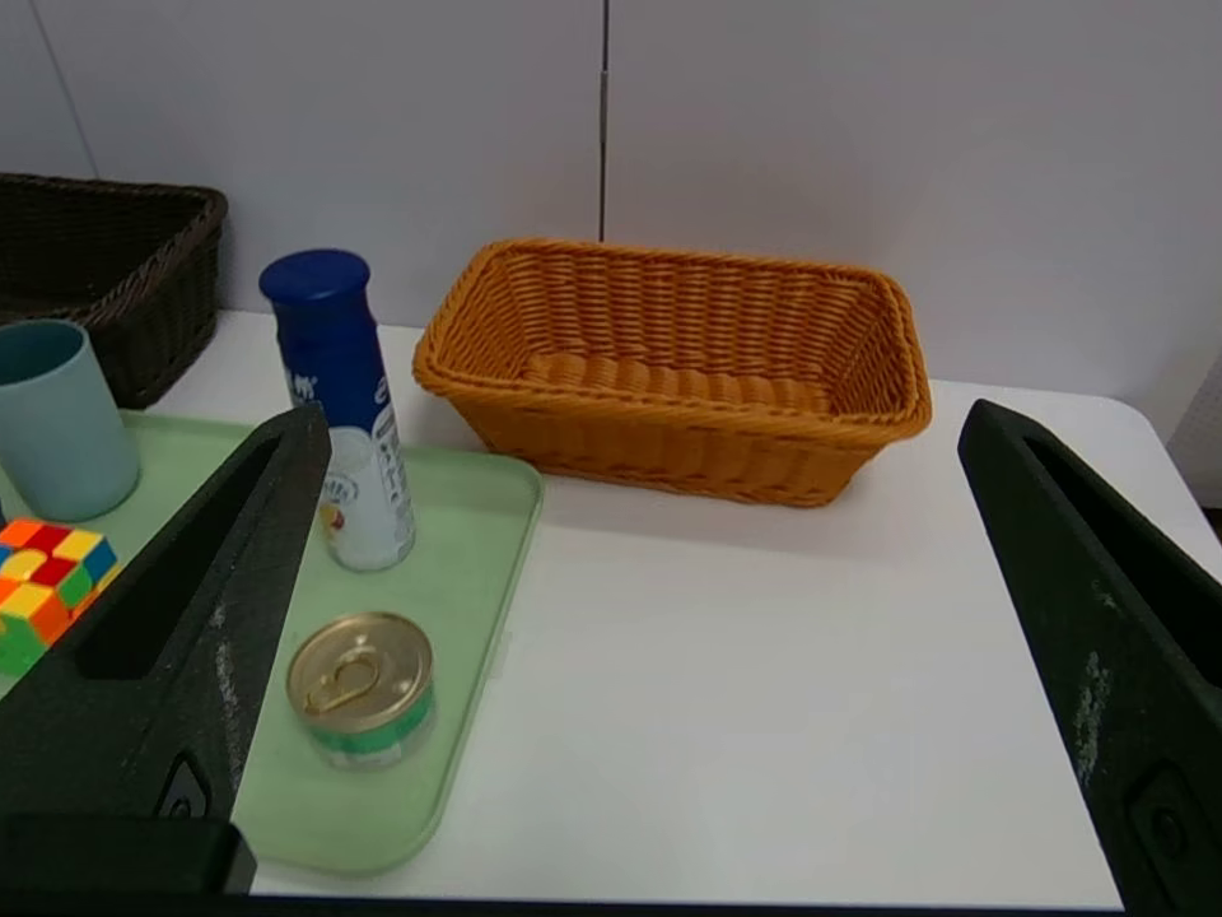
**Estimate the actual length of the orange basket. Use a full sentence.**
Judging from the image, the orange basket is about 11.3in long.

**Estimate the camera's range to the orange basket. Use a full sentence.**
Seen from the camera, the orange basket lies at a depth of 24.0in.

